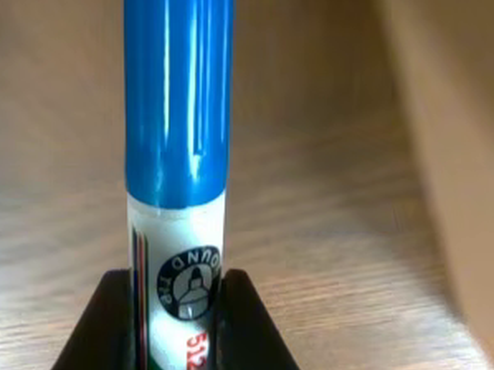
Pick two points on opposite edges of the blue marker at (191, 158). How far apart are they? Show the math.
True size ≈ 1.4 cm
Endpoints: (126, 158), (227, 158)
Size in pixels = 227 - 126 = 101 px
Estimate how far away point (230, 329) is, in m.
0.071
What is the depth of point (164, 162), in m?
0.073
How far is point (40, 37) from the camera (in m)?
0.154
